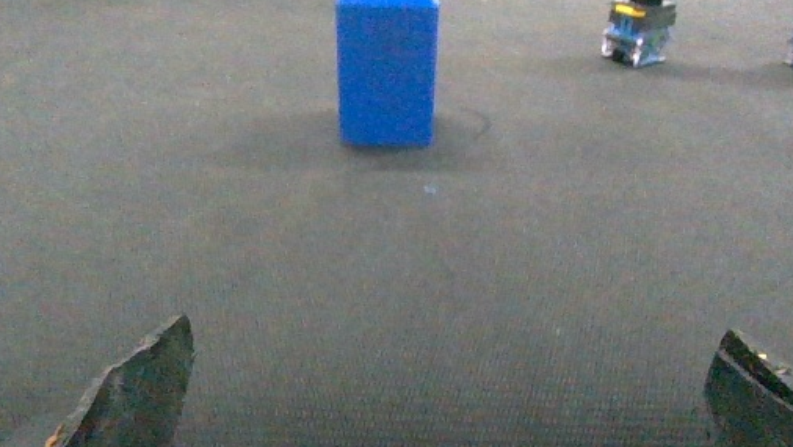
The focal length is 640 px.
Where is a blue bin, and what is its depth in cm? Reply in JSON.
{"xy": [387, 0], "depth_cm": 28.8}
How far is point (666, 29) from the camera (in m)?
0.426
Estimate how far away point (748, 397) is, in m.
0.088
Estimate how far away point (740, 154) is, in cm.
31.4
